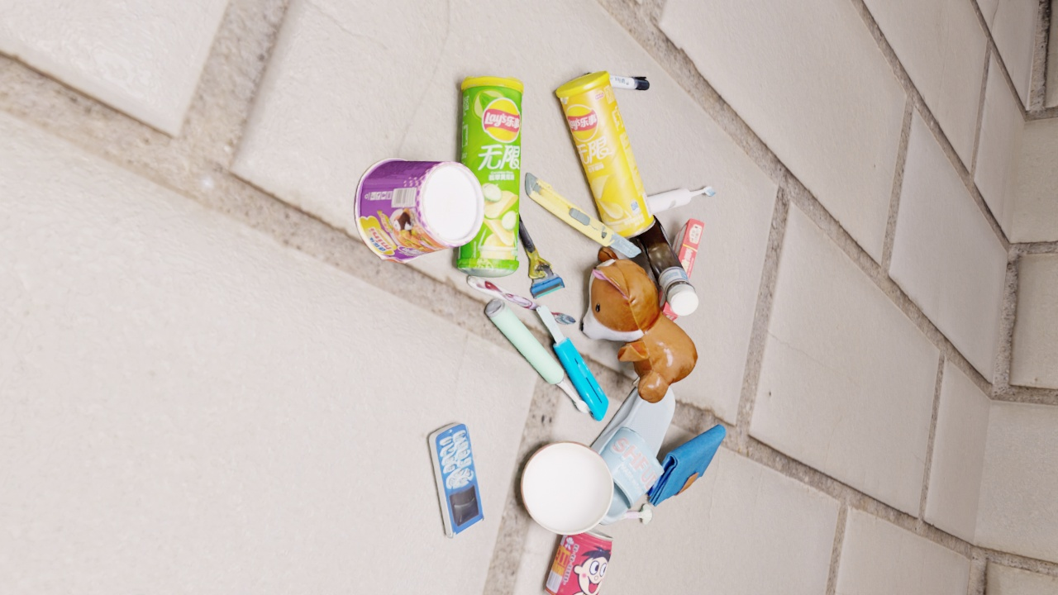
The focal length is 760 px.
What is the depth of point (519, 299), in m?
0.929
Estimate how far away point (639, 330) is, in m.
0.948
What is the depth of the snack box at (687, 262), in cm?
112.1
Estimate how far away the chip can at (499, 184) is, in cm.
85.7
